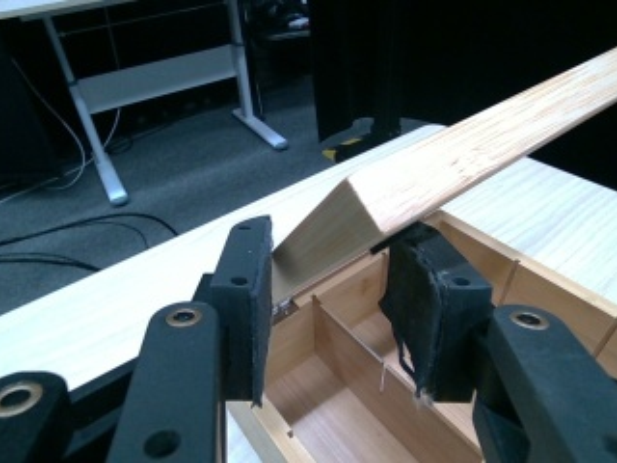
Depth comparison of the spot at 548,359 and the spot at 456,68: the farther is the spot at 456,68.
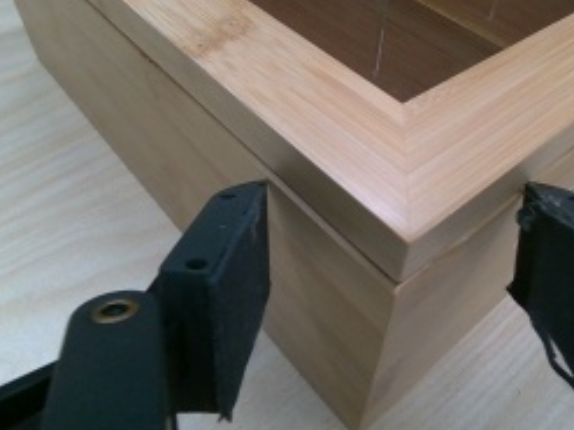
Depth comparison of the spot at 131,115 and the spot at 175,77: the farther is the spot at 131,115.
